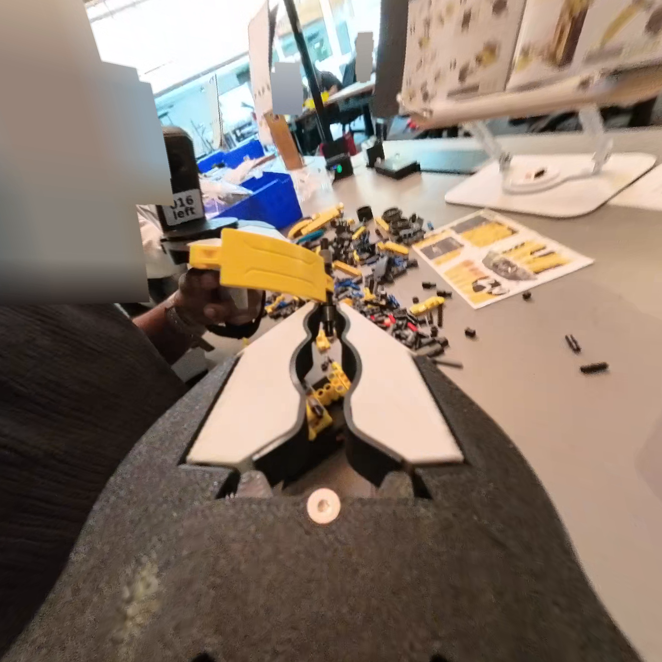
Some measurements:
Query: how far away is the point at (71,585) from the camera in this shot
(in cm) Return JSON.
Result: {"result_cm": 4.5}
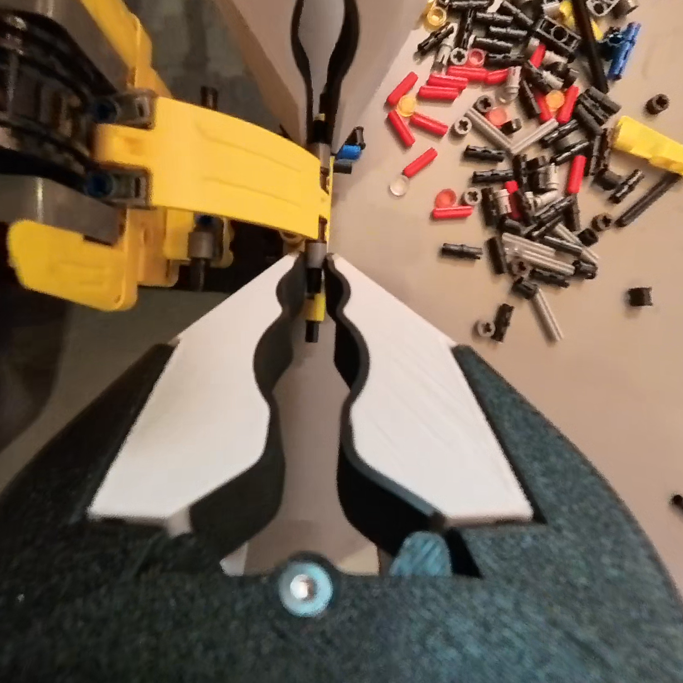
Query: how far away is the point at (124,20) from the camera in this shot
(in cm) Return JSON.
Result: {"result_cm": 9.0}
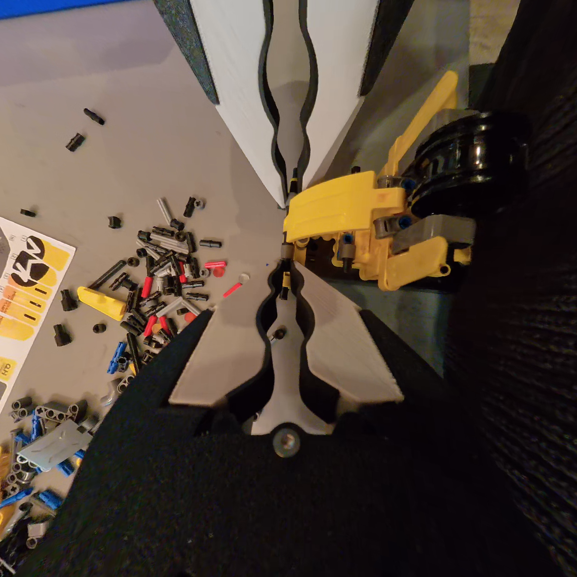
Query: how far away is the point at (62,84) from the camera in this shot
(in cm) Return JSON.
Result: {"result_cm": 20.7}
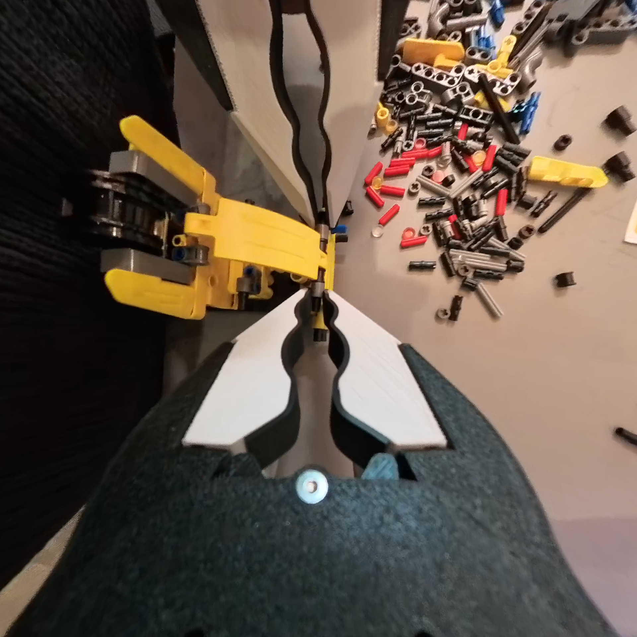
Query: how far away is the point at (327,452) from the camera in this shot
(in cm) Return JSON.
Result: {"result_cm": 18.3}
